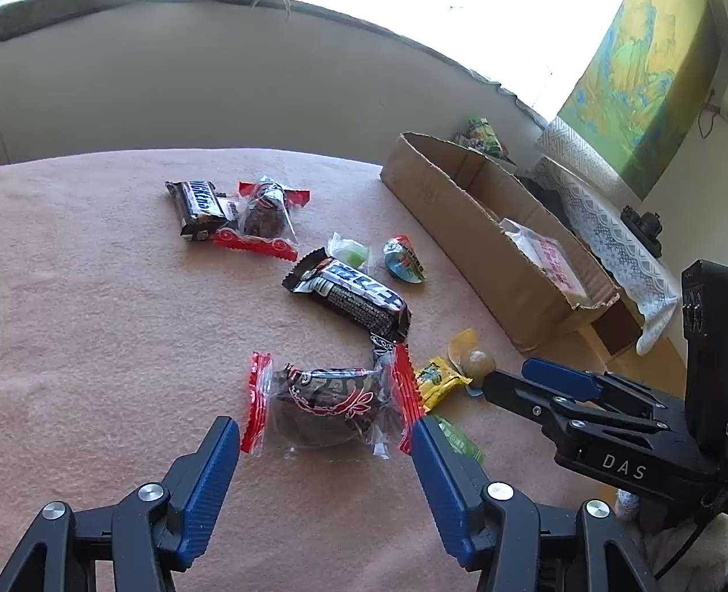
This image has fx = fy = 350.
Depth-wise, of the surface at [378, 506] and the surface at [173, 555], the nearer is the surface at [173, 555].
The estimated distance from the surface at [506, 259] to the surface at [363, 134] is 672 millimetres.
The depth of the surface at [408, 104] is 794 millimetres.
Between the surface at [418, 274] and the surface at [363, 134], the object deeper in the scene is the surface at [363, 134].
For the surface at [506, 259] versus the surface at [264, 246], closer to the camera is the surface at [264, 246].
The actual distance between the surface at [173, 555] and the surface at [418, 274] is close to 244 millimetres.
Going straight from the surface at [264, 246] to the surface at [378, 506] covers 167 millimetres.
